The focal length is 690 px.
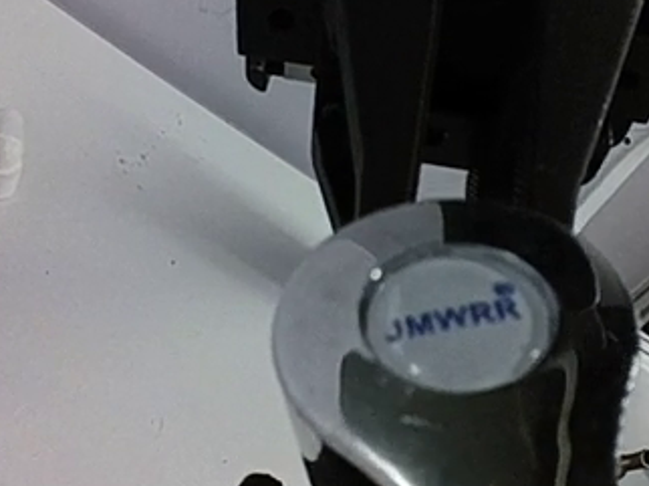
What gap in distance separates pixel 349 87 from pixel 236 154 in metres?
0.637

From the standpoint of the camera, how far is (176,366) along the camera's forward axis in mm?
520

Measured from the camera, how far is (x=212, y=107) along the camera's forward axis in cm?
77.6

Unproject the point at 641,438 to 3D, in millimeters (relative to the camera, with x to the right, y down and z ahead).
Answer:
(370, 244, 741)

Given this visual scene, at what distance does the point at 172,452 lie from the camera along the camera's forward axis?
46.8cm

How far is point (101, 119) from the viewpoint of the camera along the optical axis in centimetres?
65.4

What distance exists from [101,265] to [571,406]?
53.2 cm

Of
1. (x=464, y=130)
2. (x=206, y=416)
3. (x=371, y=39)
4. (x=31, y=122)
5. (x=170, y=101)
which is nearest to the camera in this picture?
(x=371, y=39)

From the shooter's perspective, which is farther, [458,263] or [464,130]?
[464,130]

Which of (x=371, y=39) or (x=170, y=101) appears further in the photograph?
(x=170, y=101)

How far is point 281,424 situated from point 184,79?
42.6cm

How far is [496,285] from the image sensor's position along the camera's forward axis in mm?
59

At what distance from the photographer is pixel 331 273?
0.203 ft

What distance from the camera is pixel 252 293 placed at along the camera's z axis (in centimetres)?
61.6

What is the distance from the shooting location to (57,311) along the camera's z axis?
493 mm

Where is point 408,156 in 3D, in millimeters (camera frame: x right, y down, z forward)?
(13, -14, 108)

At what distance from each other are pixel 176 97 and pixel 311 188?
0.183m

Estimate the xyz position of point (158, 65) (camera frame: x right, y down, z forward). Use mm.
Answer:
(-200, -204, 779)

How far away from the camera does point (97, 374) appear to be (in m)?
0.478

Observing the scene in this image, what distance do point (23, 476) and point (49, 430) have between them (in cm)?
4.0

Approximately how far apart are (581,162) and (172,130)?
0.642 metres

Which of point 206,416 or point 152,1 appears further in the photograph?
point 152,1

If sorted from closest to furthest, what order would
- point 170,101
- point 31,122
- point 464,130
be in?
point 464,130 → point 31,122 → point 170,101
